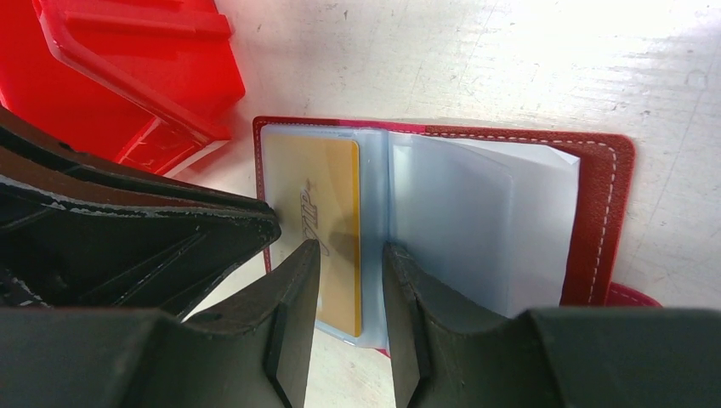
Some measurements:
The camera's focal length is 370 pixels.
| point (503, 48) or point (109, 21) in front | Point (503, 48) |
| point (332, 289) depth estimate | 0.16 m |
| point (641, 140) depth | 0.09 m |
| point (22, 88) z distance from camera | 0.20 m |
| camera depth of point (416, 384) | 0.07 m |
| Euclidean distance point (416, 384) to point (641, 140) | 0.08 m |
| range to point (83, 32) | 0.13 m |
